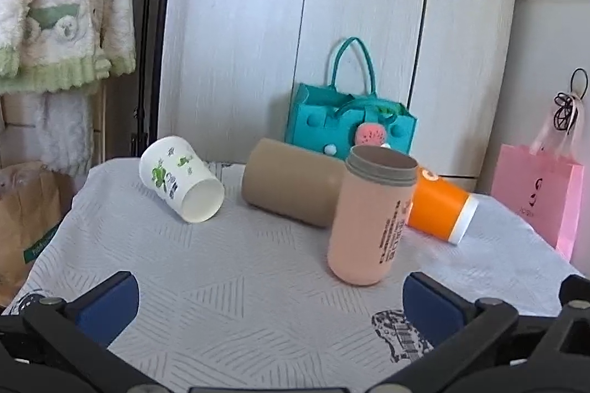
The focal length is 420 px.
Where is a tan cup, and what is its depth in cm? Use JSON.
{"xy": [289, 187], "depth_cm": 42.8}
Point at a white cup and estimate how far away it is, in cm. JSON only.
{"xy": [181, 179], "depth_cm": 40.3}
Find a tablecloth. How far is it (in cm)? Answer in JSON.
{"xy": [205, 280], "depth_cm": 33.3}
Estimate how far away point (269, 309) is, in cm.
30.9
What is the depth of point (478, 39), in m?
1.105
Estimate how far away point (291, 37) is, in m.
1.025
